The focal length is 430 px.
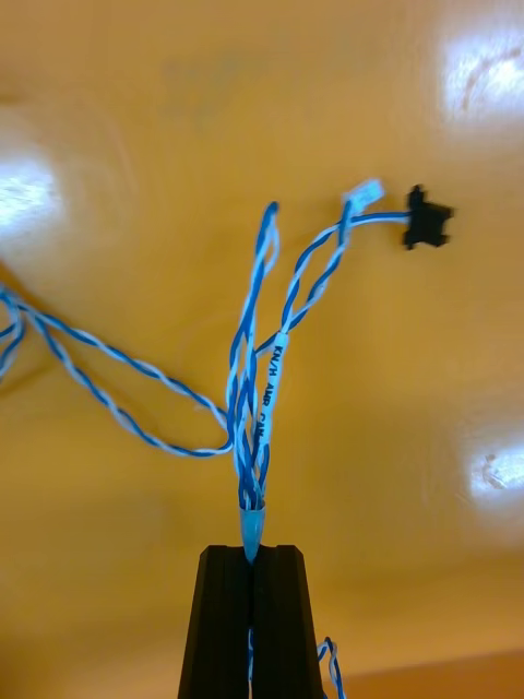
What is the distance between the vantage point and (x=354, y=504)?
137 mm

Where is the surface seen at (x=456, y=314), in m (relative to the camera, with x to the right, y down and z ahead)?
(0.056, -0.010, 0.117)

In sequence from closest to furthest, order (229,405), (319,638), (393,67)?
(393,67) → (229,405) → (319,638)

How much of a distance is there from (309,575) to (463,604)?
0.189 feet

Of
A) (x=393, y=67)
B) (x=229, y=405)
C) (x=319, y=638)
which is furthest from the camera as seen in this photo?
(x=319, y=638)

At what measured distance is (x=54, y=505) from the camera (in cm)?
13.7

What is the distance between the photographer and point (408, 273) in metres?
0.114

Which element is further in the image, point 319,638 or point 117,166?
point 319,638

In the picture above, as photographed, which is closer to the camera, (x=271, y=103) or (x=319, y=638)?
(x=271, y=103)

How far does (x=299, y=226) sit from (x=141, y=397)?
2.53 inches

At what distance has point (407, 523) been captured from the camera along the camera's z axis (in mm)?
140

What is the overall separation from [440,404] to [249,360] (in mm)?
58

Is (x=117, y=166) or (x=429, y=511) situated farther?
(x=429, y=511)

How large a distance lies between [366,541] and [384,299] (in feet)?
0.267

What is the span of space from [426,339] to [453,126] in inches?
2.11

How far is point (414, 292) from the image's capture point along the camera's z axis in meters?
0.115

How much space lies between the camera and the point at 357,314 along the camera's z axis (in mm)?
117

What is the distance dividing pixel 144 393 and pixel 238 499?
0.150ft

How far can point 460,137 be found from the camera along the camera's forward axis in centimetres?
10.3

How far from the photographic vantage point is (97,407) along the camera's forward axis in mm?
125

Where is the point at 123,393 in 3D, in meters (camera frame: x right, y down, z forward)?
(-0.037, 0.013, 0.123)

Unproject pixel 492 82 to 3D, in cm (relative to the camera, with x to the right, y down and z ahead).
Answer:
(5.6, -6.2, 9.9)

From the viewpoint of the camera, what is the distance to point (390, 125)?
10.2 centimetres
